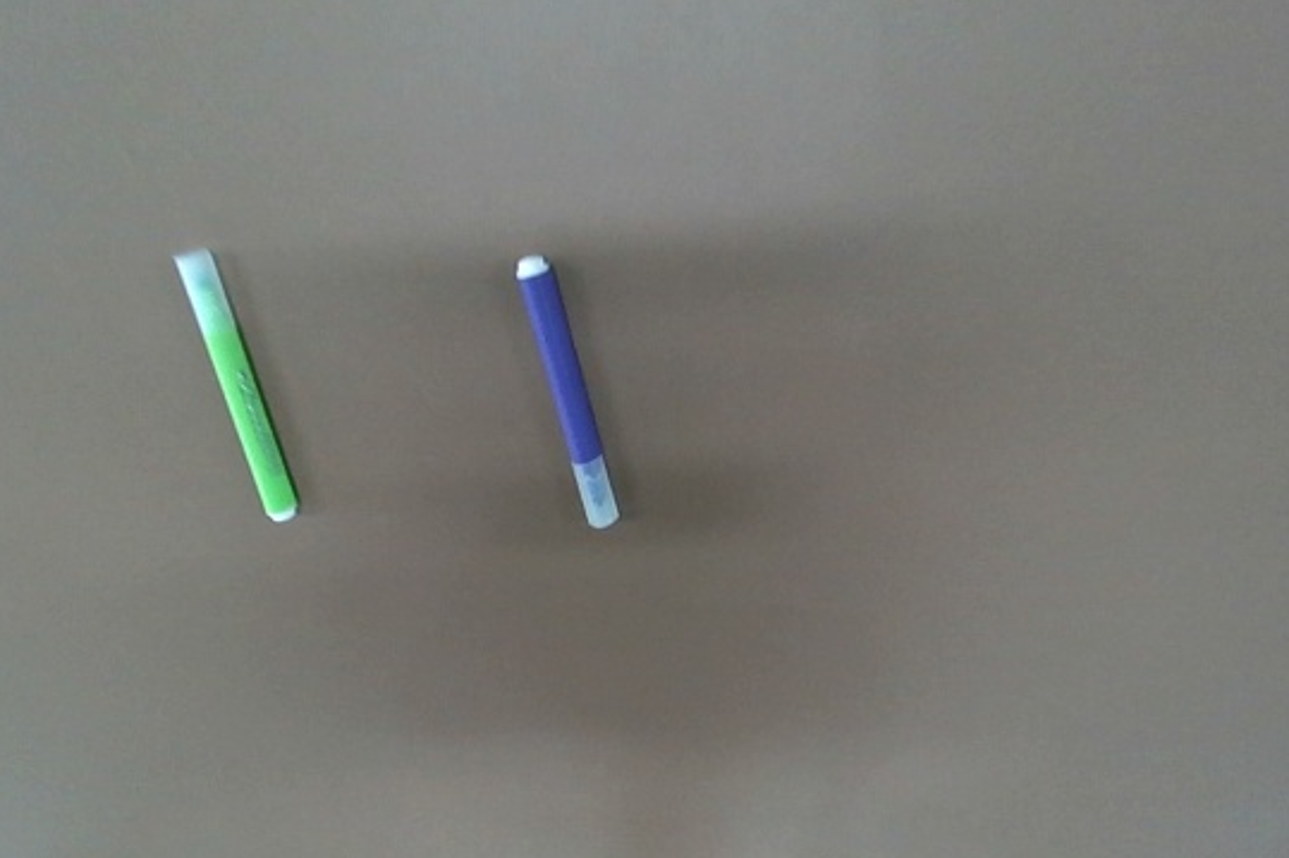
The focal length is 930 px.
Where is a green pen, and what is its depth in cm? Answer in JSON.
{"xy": [194, 266], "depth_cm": 41.0}
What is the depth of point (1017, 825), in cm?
54.8
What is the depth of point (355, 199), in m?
0.398
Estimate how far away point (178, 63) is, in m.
0.375
